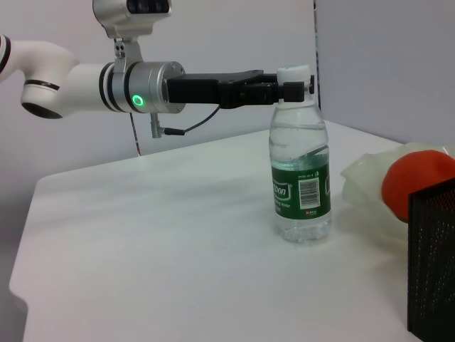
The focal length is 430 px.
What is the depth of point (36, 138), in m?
0.800
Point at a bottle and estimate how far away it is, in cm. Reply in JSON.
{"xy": [299, 138], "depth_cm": 41.9}
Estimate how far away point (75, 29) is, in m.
0.765
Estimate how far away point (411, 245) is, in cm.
28.6
